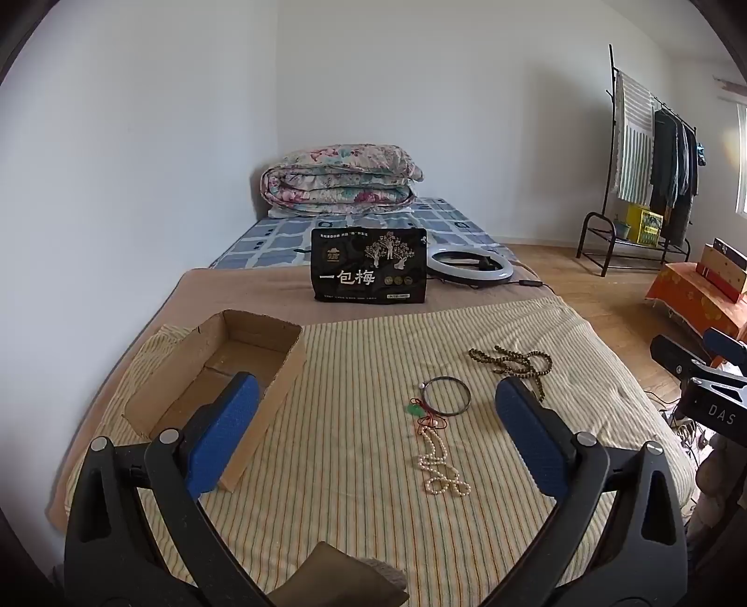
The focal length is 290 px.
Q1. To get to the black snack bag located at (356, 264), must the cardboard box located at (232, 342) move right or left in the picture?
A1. right

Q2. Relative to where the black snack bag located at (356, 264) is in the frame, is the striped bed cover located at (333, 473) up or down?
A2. down

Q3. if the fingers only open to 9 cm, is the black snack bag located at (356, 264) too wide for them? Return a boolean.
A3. True

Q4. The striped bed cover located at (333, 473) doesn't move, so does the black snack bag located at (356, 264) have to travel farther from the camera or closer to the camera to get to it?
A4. closer

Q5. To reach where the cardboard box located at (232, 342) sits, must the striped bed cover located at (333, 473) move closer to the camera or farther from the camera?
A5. farther

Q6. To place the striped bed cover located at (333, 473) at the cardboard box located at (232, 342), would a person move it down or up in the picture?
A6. up

